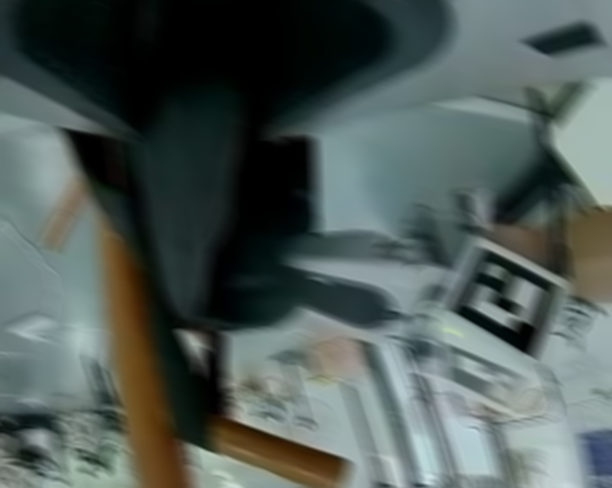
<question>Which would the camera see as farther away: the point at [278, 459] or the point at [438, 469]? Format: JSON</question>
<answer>{"value": "point at [438, 469]"}</answer>
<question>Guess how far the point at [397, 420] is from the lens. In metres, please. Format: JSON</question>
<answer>{"value_m": 4.09}</answer>
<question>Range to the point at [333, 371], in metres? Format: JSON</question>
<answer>{"value_m": 4.37}</answer>
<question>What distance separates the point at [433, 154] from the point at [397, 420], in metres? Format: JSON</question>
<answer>{"value_m": 3.83}</answer>
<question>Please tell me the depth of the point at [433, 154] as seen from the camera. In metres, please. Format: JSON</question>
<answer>{"value_m": 1.51}</answer>
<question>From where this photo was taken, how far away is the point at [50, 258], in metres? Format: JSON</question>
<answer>{"value_m": 0.99}</answer>
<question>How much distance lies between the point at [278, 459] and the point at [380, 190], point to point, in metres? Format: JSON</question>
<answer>{"value_m": 1.58}</answer>
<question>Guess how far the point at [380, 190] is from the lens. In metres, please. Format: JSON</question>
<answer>{"value_m": 1.61}</answer>
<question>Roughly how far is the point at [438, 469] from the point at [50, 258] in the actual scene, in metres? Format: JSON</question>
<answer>{"value_m": 4.53}</answer>
